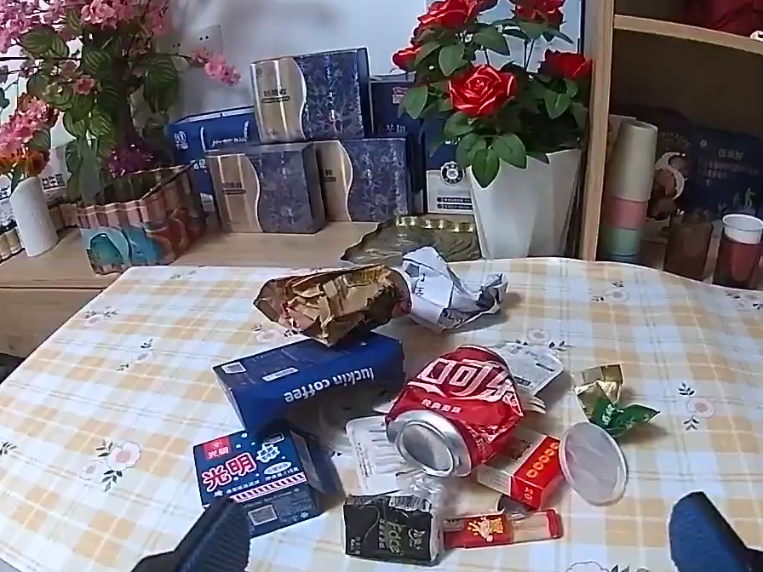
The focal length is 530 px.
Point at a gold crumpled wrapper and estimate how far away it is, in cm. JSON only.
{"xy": [329, 305], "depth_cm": 42.2}
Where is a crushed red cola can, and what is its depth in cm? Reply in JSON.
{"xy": [461, 420], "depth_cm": 37.5}
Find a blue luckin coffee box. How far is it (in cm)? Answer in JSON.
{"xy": [312, 377], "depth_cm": 39.6}
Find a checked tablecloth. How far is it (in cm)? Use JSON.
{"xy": [758, 407], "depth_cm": 47.3}
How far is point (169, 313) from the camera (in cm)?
64.0
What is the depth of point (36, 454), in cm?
41.2
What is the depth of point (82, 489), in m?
0.384
